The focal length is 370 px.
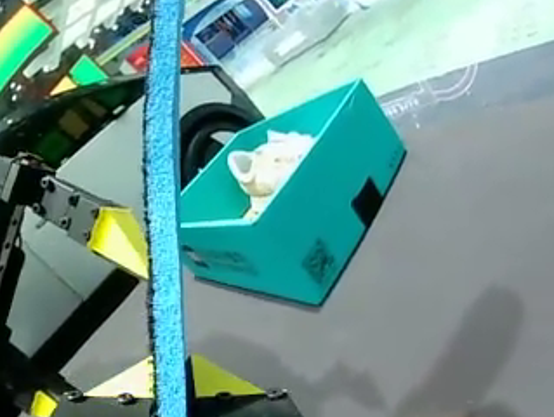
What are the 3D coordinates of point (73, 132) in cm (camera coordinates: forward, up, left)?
(234.7, 57.7, 144.7)

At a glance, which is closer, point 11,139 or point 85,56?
point 11,139

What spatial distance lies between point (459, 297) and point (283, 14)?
6.95m

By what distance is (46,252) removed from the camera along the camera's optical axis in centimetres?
208.5

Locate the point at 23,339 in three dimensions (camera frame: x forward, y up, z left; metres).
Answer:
(1.935, -0.904, 1.662)

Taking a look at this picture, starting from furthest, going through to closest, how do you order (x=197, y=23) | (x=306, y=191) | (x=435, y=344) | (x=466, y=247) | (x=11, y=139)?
1. (x=197, y=23)
2. (x=11, y=139)
3. (x=306, y=191)
4. (x=466, y=247)
5. (x=435, y=344)

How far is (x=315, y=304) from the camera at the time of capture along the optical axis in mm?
442

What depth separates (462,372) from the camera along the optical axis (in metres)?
0.25

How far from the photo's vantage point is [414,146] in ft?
1.86

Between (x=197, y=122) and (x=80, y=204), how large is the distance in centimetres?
279.9

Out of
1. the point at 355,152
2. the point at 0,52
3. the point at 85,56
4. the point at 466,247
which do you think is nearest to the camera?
the point at 466,247

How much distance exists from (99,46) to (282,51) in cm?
352.3

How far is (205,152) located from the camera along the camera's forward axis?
2.90 m

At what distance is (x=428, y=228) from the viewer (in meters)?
0.42

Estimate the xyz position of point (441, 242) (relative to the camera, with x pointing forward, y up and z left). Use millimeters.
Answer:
(384, -34, -188)

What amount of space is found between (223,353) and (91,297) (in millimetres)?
2198

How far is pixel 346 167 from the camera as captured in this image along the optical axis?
1.545ft

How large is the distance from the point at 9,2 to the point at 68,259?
5866 millimetres

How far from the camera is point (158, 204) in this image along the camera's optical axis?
0.225 ft

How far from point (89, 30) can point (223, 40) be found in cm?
269.1

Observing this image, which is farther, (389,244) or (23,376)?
(389,244)

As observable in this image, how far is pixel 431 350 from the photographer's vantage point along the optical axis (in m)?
0.29

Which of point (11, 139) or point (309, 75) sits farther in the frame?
point (309, 75)
